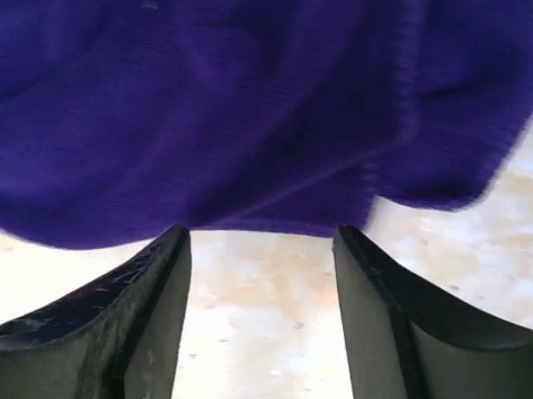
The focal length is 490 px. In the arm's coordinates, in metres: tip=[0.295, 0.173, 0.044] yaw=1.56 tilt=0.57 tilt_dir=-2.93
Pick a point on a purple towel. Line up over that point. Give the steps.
Purple towel: pixel (117, 64)
Where the gripper would land: (277, 203)
Error right in the image: about -0.053 m
Error up in the image: about 0.048 m
Image right, in the arm's axes = (cos(yaw), sin(yaw)) = (cos(1.56), sin(1.56)) = (0.011, 1.000)
Image up, in the arm's axes = (-sin(yaw), cos(yaw)) = (-1.000, 0.011)
Move = error right * image right + error up * image up = -0.053 * (0.011, 1.000) + 0.048 * (-1.000, 0.011) = (-0.049, -0.052) m
Target = tip + move = (0.295, 0.173) + (-0.049, -0.052) = (0.246, 0.121) m
Length of the move = sqrt((-0.049)^2 + (-0.052)^2) = 0.071 m
Lined up already (within 0.02 m)? 0.071 >= 0.02, so no
